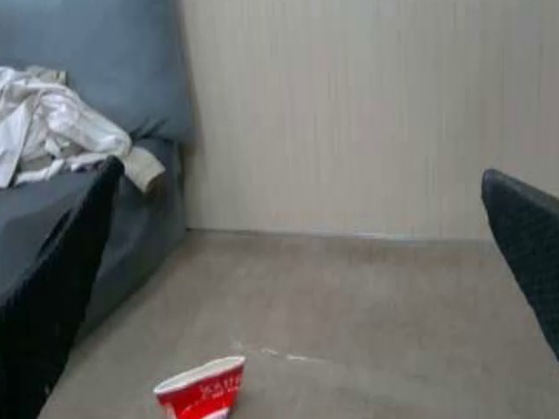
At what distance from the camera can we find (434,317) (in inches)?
35.43

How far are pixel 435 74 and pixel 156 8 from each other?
73.2cm

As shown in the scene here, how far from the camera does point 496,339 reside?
2.702 ft

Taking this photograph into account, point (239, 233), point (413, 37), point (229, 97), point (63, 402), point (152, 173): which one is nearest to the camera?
point (63, 402)

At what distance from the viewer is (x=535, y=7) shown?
0.92m

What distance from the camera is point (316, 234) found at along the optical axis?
49.11 inches

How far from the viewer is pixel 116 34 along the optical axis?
1131mm

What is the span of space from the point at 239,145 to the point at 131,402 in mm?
618

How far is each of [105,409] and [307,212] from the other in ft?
2.13

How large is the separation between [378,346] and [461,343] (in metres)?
0.16

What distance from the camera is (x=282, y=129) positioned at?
46.95 inches

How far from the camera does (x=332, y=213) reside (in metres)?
1.21

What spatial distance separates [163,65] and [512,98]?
0.88 meters

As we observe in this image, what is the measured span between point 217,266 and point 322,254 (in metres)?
0.29

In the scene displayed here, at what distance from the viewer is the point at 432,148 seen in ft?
3.50

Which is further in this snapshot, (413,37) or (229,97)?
(229,97)

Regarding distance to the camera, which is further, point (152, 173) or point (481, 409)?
point (152, 173)

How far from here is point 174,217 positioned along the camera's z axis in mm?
1282

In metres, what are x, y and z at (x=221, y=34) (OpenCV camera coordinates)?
(-0.163, -0.367, 1.178)

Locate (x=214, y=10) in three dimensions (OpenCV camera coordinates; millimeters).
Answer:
(-181, -413, 1167)

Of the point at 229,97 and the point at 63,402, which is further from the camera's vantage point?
the point at 229,97

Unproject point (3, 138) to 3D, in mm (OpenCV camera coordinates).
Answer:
(-680, -130, 1028)

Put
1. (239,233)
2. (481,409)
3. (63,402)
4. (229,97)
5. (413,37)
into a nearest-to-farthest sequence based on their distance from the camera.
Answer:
1. (481,409)
2. (63,402)
3. (413,37)
4. (229,97)
5. (239,233)
